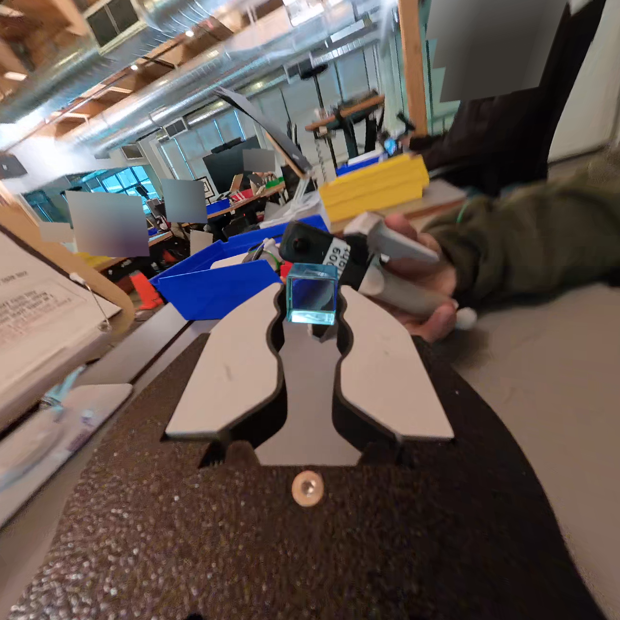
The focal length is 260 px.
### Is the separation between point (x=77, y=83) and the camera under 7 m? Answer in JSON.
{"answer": true}

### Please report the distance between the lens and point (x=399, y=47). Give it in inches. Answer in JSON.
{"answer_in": 178.0}

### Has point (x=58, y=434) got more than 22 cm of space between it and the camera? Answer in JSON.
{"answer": true}

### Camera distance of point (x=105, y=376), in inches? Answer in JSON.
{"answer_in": 17.4}

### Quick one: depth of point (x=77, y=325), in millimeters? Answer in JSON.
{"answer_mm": 305}

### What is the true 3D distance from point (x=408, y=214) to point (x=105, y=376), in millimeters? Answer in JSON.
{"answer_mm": 710}

